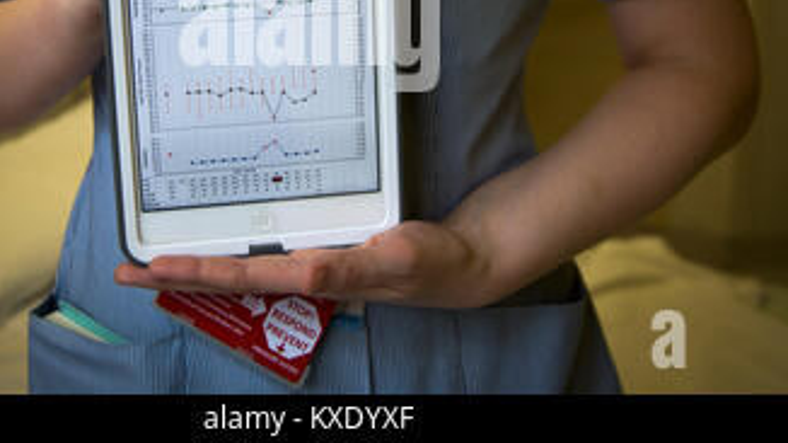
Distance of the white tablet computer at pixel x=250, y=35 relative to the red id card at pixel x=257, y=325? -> 14.8 centimetres
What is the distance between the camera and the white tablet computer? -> 64.2 centimetres
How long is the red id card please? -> 8.5 centimetres
